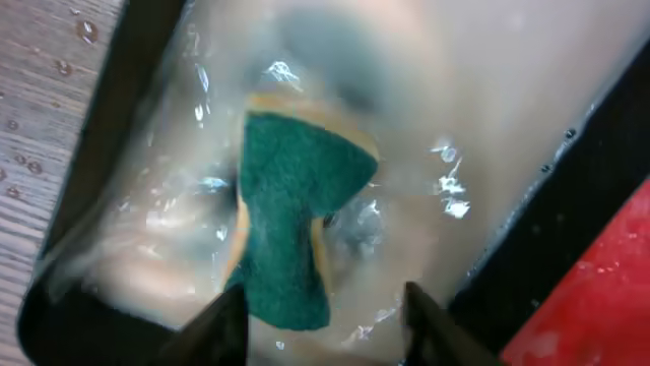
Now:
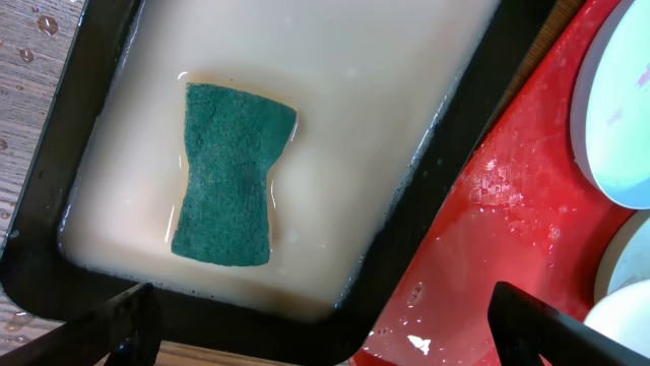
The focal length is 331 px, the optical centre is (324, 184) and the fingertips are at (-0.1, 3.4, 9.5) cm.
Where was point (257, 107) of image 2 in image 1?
[330, 149]
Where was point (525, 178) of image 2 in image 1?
out of view
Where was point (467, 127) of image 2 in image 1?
[615, 175]
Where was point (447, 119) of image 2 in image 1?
[571, 159]
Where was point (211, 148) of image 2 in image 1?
[268, 192]
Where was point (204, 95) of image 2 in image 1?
[267, 130]
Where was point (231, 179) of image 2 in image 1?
[286, 232]
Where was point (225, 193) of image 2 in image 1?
[279, 246]
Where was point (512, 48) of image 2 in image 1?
out of view
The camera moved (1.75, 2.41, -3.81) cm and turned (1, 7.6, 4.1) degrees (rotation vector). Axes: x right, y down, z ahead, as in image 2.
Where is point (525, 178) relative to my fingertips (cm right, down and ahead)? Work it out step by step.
Same point in image 1: out of view, so can't triangulate
Depth by eye: about 24.6 cm
Right of the camera: about 15.1 cm
Down from the camera: about -0.4 cm
Offset = (right, down, depth) - fingertips = (15.1, -0.4, 24.6) - (-0.1, 3.4, 9.5) = (15.2, -3.8, 15.1) cm
Would closing now pinch that exact spot? no
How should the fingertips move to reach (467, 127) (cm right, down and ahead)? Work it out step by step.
Same point in image 1: (615, 175)
Lens distortion: small
Corrected for the turn = (615, 175) rotated by (-1, -7.6, -4.1) degrees = (544, 164)
Shift in x = 544 - 467 = 77 px
Pixels from centre = 544 - 324 = 220 px
Depth = (focal length * move right - pixels from centre * move ahead) / shift = (331 * 1.75 - 220 * (-3.81)) / 77 = (579.25 - (-838.2)) / 77 = 1417.45 / 77 = 18.4 cm
Right of the camera = (x - centre x) * depth / focal length = (467 - 324) * 18.4 / 331 = 7.9 cm
Down from the camera = (y - centre y) * depth / focal length = (127 - 184) * 18.4 / 331 = -3.2 cm
Offset = (right, down, depth) - fingertips = (7.9, -3.2, 18.4) - (-0.1, 3.4, 9.5) = (8.0, -6.6, 8.9) cm
Would closing now pinch that exact spot? no
